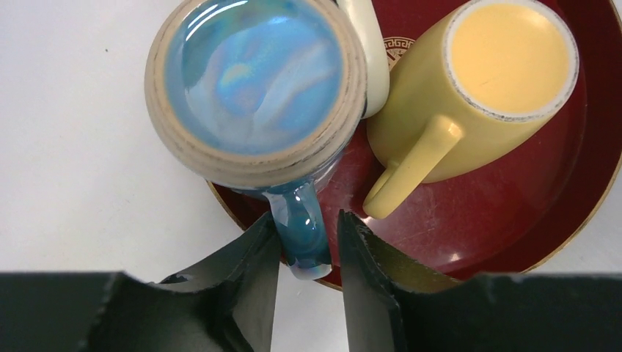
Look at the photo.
Query: Sorting by position in the frame with the lowest in the image listed first, which of the handle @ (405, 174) or the yellow mug comes first?
Result: the handle
Query: If the handle were pushed directly toward the centre of the photo, which way would it move in the image, right or left?
Result: left
Query: Working up from the photo's lower edge, would the yellow mug be met sooner than the handle?
Result: no
